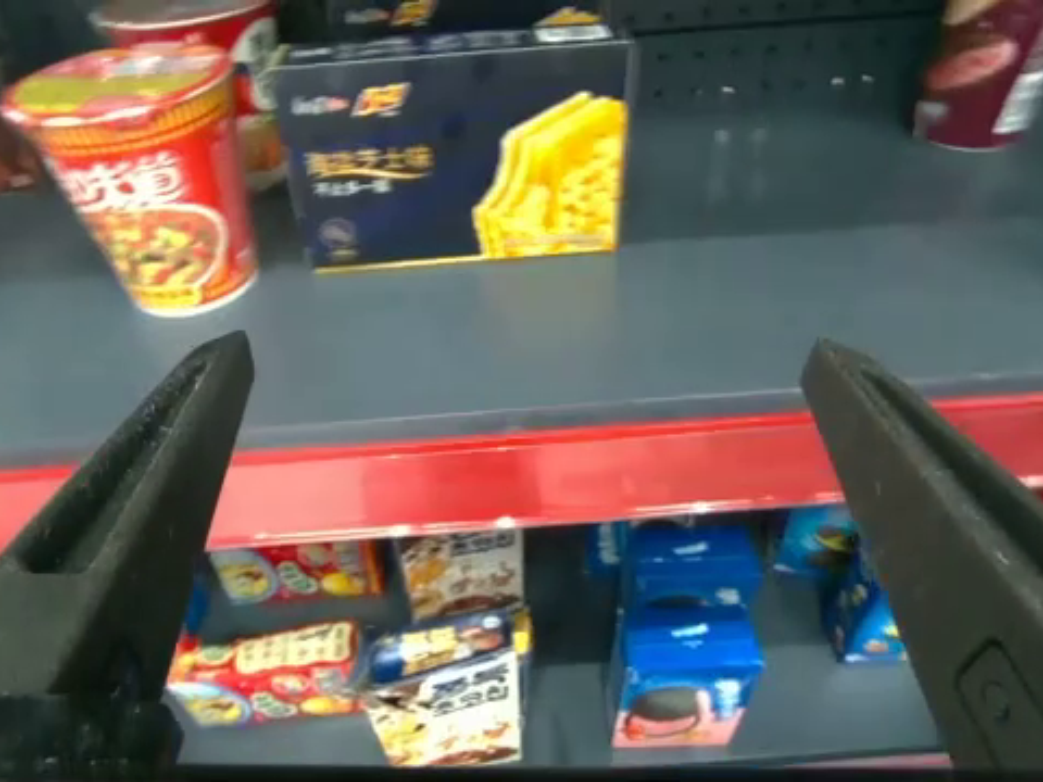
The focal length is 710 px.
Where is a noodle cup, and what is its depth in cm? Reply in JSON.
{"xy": [146, 164], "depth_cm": 28.9}
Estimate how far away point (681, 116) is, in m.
0.472
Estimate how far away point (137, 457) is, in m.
0.093
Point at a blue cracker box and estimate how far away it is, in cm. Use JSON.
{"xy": [450, 142], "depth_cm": 32.3}
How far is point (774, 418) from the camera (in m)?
0.274
